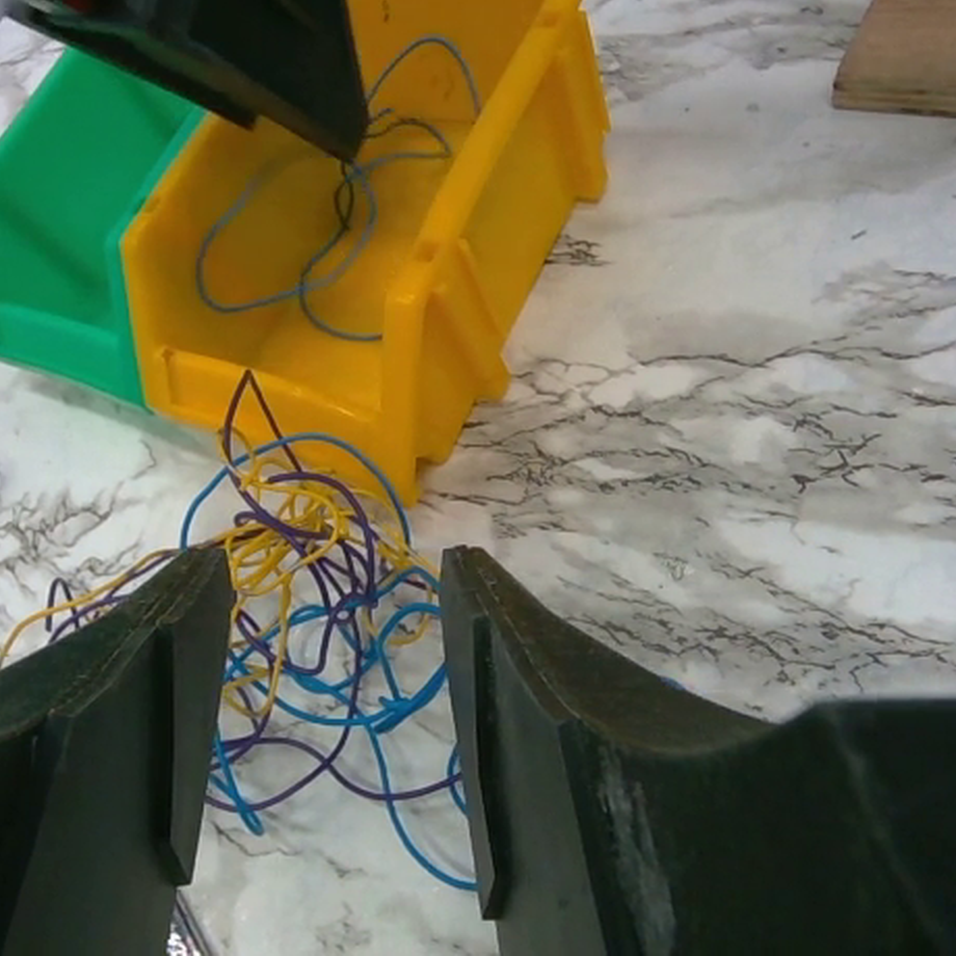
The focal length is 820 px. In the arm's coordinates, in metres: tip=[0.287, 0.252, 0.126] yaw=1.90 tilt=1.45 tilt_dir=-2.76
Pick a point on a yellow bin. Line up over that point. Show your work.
Yellow bin: at (470, 223)
Where the gripper would land: (501, 717)
Offset right in the picture: about 0.024 m (measured in the arm's xy plane; from this camera angle, the point appears left of the landing spot)
Offset up in the picture: about 0.121 m
Picture right, in the arm's axes = (cos(yaw), sin(yaw)) = (cos(1.90), sin(1.90)) = (-0.323, 0.946)
Picture up, in the arm's axes = (-sin(yaw), cos(yaw)) = (-0.946, -0.323)
Move = offset right * picture right + offset up * picture up = 0.024 * (-0.323, 0.946) + 0.121 * (-0.946, -0.323) = (-0.122, -0.016) m
Target = tip + move = (0.287, 0.252) + (-0.122, -0.016) = (0.165, 0.236) m
Distance to move = sqrt((-0.122)^2 + (-0.016)^2) = 0.123 m
Lined up before moving (within 0.02 m)? 0.123 >= 0.02, so no
